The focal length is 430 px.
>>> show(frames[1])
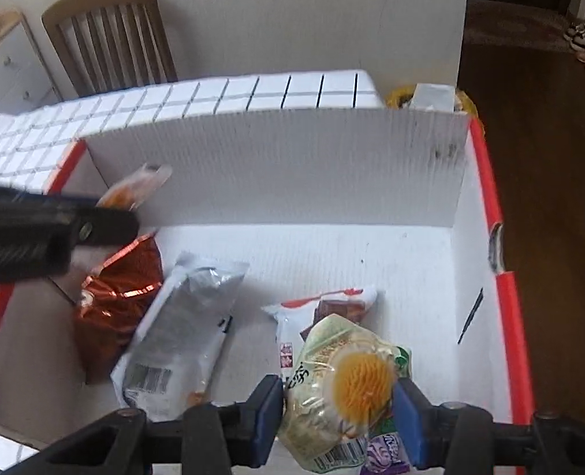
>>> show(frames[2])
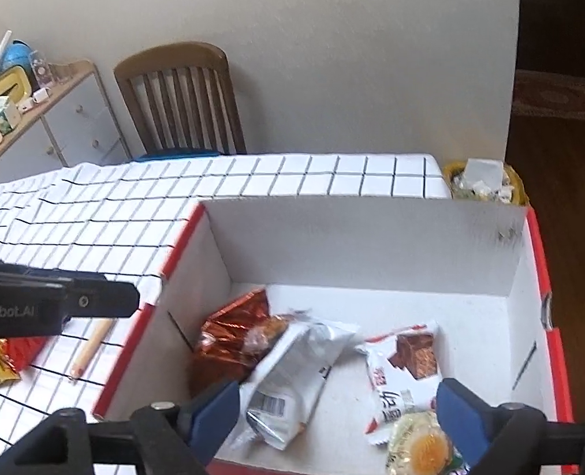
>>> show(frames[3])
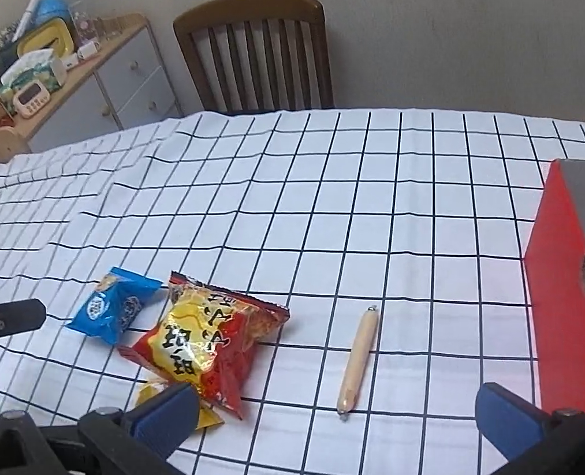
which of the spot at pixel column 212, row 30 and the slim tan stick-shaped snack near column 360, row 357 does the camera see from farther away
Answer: The spot at pixel column 212, row 30 is more distant.
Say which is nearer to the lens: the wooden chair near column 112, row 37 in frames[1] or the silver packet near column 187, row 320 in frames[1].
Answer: the silver packet
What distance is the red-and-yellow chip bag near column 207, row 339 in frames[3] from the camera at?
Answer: The depth is 26.8 centimeters.
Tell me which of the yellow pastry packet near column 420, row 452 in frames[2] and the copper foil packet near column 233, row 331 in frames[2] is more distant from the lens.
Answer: The copper foil packet sits farther back.
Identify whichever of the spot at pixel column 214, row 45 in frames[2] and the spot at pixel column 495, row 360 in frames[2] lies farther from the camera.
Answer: The spot at pixel column 214, row 45 in frames[2], I'd say.
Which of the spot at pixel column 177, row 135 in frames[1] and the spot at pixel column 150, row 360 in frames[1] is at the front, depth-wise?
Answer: Looks like the spot at pixel column 150, row 360 in frames[1].
